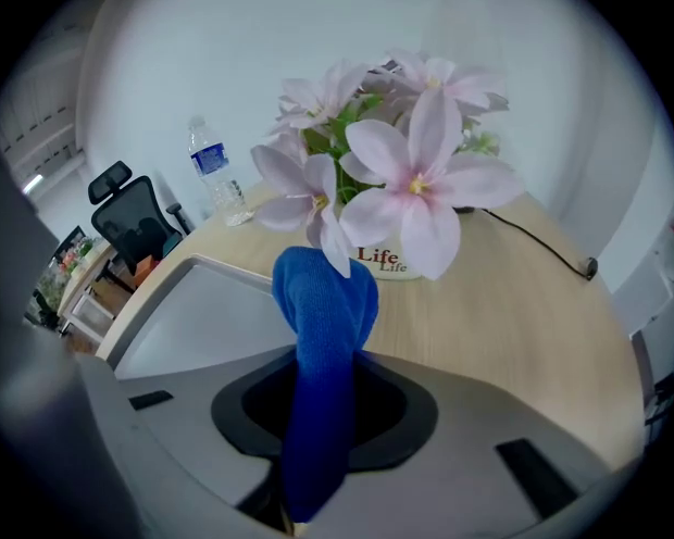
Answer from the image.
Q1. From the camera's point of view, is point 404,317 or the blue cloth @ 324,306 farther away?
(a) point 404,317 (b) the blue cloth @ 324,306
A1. a

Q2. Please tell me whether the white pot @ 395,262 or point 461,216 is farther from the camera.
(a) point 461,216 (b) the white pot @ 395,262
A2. a

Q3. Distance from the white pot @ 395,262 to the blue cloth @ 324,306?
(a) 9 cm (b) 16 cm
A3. a

